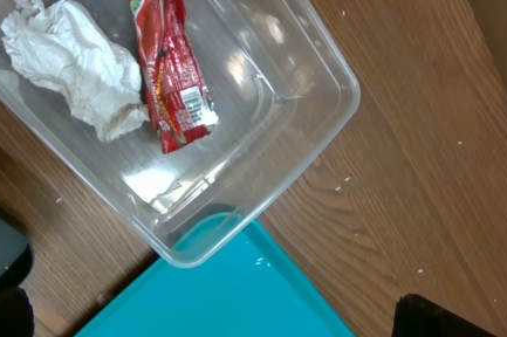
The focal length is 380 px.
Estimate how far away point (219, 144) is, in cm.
35.5
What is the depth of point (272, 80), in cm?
36.1
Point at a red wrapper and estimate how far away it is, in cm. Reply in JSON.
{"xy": [183, 116], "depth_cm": 31.6}
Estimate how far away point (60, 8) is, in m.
0.261
